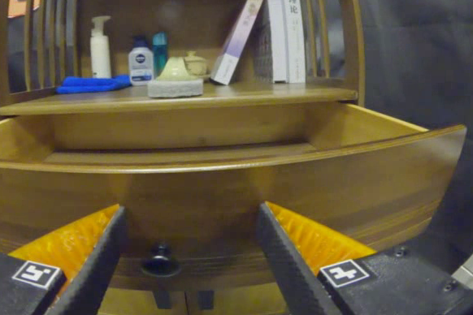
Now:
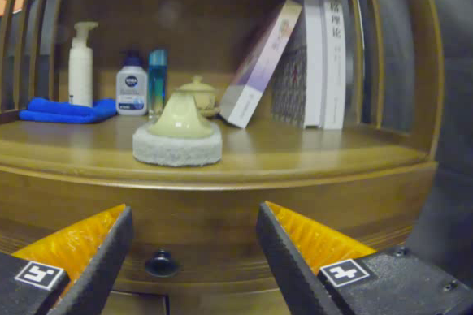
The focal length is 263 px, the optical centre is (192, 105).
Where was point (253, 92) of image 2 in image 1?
[231, 58]
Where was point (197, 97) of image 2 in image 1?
[191, 66]
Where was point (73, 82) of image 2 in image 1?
[95, 63]
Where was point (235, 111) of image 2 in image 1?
[219, 73]
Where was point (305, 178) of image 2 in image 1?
[254, 100]
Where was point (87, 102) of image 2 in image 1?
[108, 76]
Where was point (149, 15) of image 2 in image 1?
[149, 6]
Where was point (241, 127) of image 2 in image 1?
[225, 83]
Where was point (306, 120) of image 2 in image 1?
[275, 77]
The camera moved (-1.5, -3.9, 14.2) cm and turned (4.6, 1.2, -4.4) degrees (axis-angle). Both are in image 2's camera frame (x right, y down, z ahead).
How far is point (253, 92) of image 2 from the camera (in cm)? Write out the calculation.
In image 1: (231, 58)
Lens distortion: too large to triangulate
Depth by eye ≈ 37.3 cm
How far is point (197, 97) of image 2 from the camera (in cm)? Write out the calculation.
In image 1: (191, 66)
Lens distortion: too large to triangulate
Depth by eye ≈ 45.2 cm
